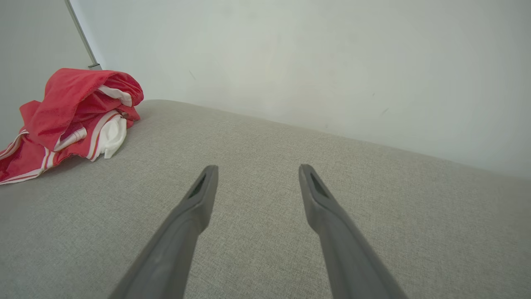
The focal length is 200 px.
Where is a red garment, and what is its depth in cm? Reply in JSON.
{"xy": [91, 96], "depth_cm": 31.8}
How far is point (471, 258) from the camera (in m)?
0.178
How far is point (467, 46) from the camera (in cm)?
32.1
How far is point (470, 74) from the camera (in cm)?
33.9
